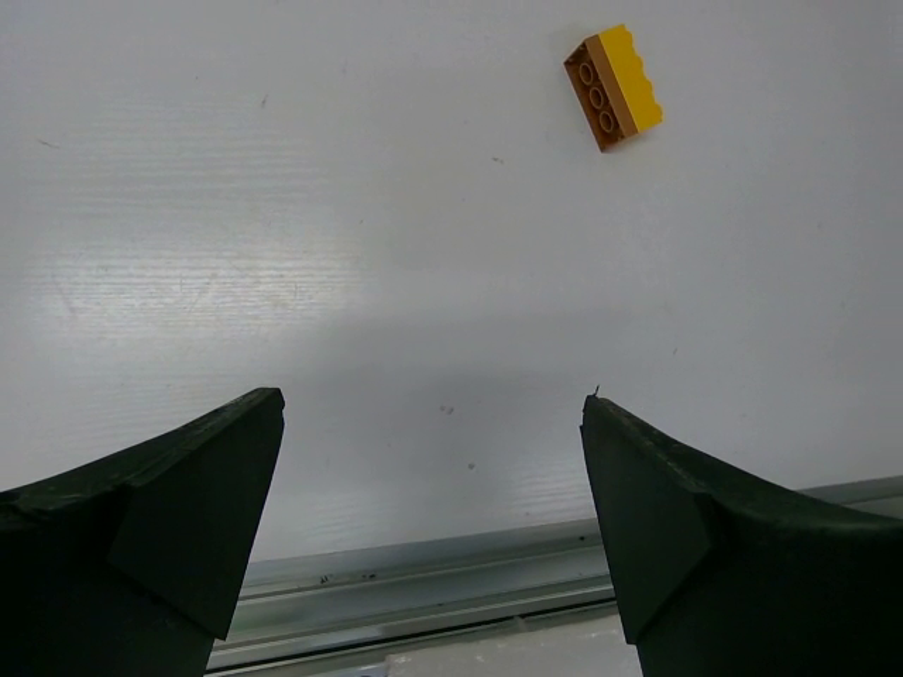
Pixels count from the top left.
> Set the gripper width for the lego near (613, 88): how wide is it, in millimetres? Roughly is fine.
Around 41 millimetres.
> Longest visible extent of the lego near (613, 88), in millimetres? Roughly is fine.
Around 62 millimetres.
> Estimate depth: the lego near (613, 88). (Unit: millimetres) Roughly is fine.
Around 332 millimetres.
